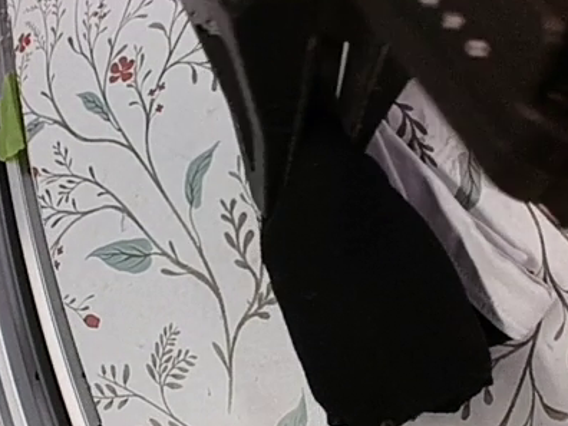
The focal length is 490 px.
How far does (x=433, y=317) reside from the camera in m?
0.127

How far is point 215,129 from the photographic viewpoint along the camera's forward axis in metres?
0.200

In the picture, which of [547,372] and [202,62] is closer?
[547,372]

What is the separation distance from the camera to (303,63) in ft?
0.365

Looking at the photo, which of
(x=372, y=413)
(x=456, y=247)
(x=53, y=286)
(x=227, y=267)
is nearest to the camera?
(x=372, y=413)

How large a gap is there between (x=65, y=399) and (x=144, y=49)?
0.572 feet

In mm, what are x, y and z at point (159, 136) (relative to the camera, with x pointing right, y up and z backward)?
(-54, 33, -208)

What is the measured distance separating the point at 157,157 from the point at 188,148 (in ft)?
0.050

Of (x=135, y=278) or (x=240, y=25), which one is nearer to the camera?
(x=240, y=25)

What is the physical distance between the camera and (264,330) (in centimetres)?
17.4

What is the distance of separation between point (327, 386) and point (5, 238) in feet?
0.657

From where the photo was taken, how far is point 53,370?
21.6 cm

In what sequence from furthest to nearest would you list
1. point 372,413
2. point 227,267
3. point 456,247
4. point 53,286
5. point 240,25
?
point 53,286
point 227,267
point 456,247
point 372,413
point 240,25

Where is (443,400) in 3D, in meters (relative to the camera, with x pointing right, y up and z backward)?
(0.046, -0.053, -0.128)

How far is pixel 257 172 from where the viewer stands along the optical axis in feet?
0.453

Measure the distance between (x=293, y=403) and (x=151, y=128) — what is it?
13.1 centimetres

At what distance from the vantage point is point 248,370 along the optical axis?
6.74 inches

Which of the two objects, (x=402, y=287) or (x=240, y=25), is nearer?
(x=240, y=25)

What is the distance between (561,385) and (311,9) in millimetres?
139

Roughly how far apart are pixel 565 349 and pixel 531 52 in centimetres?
13.8

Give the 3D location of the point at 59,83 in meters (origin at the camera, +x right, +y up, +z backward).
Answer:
(-0.120, 0.069, -0.238)

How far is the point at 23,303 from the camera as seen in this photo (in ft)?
0.747

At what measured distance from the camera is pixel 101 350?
19.0 centimetres
